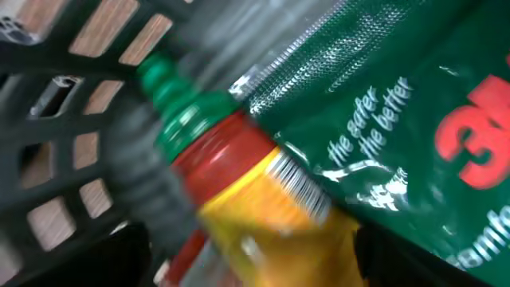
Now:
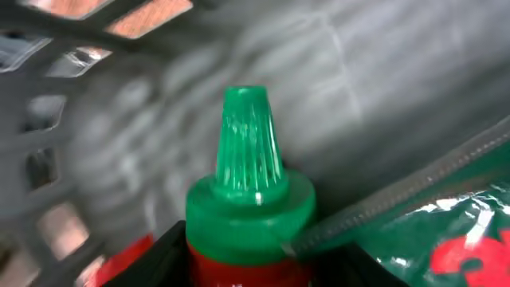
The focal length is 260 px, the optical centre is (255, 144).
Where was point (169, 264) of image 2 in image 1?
on the gripper
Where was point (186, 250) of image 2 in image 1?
on the gripper
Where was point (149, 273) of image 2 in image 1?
on the gripper
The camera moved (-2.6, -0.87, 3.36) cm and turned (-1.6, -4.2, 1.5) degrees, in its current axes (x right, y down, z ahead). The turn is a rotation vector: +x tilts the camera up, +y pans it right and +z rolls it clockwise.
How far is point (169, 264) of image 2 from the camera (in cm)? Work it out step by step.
Match in image 1: it moves with the camera, so can't triangulate
Depth by eye ~ 6.4 cm
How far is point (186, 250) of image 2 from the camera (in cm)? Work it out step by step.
Match in image 1: it moves with the camera, so can't triangulate
Depth by eye ~ 7.5 cm
